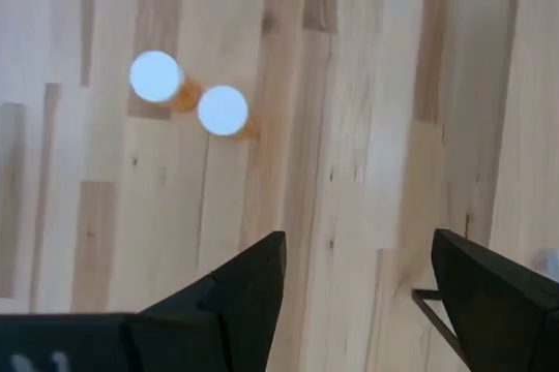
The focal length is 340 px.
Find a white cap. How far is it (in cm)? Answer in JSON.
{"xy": [155, 72], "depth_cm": 29.5}
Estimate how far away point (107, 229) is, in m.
0.367
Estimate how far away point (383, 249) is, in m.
0.383
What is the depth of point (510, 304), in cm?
6.7
